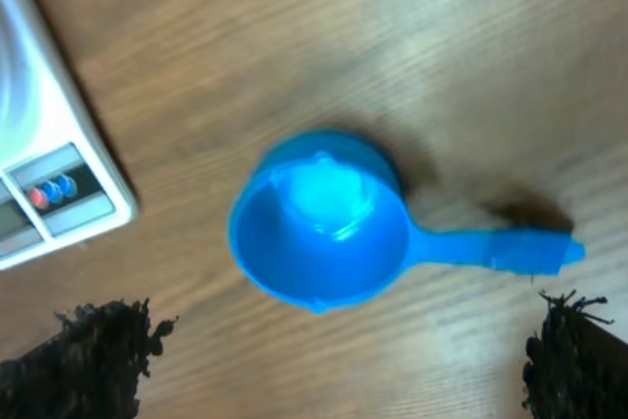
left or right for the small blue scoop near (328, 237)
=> left
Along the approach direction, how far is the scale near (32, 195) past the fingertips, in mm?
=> 217
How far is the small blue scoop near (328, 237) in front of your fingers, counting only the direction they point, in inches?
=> 6.8
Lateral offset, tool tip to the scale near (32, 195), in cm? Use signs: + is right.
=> -21.5
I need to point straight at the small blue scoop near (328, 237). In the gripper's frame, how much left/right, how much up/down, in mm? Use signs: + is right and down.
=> -12, 99
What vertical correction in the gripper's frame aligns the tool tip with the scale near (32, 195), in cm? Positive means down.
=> 9.6
